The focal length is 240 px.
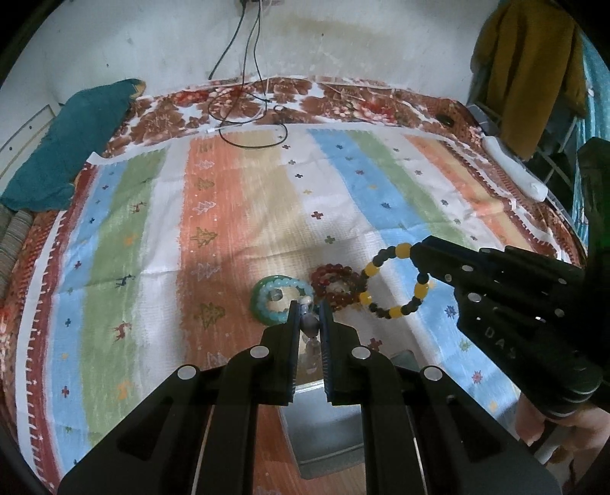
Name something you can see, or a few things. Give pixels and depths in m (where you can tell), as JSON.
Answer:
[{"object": "dark red bead bracelet", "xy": [334, 286]}, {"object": "black-and-yellow bead bracelet", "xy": [397, 284]}, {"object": "striped cloth", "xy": [236, 213], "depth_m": 0.376}, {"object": "metal tin", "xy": [324, 430], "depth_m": 0.200}, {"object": "teal cloth", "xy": [73, 145]}]

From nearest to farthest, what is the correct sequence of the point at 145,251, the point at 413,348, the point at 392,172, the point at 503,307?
1. the point at 503,307
2. the point at 413,348
3. the point at 145,251
4. the point at 392,172

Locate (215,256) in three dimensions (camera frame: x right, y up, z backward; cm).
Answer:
(-13.4, -0.7, -32.0)

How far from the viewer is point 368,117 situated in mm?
723

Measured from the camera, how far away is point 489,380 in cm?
23.5

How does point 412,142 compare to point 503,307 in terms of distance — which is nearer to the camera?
point 503,307

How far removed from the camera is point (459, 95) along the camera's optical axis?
896 mm

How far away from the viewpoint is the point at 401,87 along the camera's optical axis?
0.856 metres

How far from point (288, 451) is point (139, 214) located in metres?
0.438

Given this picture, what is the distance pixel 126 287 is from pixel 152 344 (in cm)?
10.2

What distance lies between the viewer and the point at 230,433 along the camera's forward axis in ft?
0.134

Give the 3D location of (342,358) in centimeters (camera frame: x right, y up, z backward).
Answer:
(1.2, -3.8, -7.6)

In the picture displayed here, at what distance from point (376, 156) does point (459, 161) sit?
0.380 m

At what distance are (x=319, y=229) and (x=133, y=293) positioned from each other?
305mm

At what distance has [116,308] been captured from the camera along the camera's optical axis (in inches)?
9.52

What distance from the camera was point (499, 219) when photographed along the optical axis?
48.8cm

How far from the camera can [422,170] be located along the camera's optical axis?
556 millimetres

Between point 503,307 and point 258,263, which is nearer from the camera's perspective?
point 503,307
